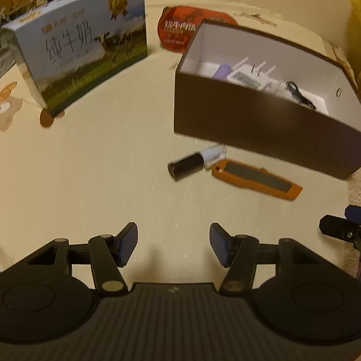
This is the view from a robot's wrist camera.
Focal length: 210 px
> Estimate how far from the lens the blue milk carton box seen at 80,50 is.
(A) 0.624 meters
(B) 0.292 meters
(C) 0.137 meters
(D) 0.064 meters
(B)
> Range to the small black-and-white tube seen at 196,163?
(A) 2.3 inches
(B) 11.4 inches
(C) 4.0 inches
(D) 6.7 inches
(B)
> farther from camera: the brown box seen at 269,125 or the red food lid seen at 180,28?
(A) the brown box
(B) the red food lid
(B)
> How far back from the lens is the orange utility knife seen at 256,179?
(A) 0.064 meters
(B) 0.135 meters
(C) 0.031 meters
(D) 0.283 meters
(D)
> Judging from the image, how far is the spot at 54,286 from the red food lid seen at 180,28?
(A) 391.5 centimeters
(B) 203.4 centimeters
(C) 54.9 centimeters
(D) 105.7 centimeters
(C)
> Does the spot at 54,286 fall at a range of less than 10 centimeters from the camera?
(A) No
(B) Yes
(B)
